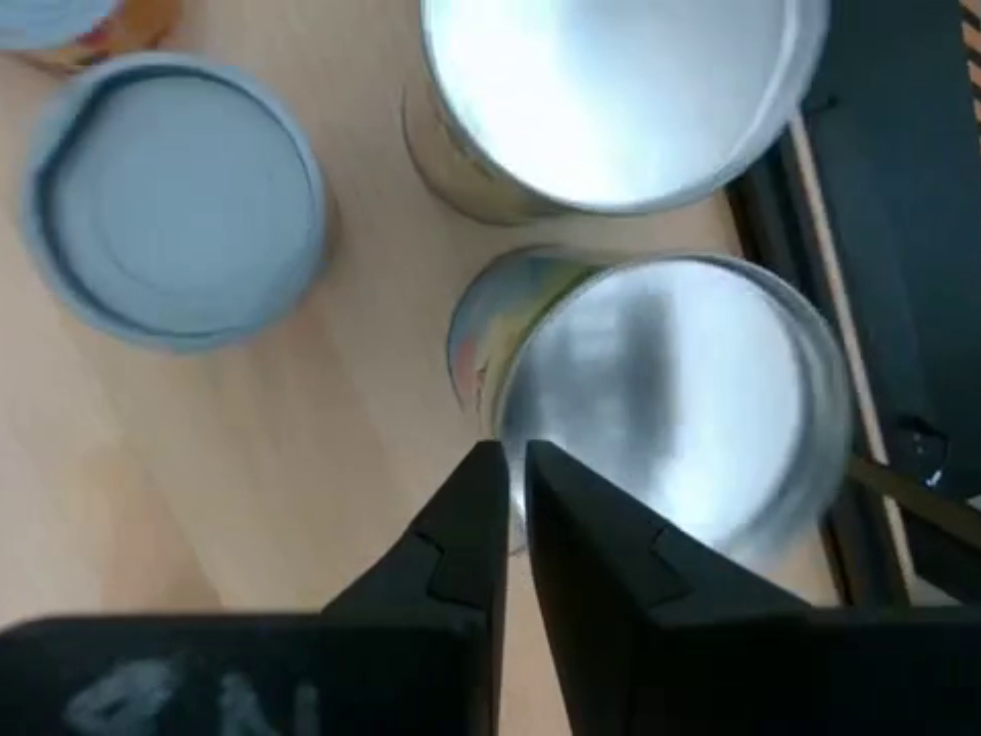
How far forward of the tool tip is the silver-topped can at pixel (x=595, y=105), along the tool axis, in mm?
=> 20 mm
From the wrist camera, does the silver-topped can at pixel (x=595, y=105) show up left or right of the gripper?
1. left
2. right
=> 2. right
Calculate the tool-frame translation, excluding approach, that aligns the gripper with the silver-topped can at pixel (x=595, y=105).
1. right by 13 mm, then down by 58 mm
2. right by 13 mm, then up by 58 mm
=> 2. right by 13 mm, then up by 58 mm
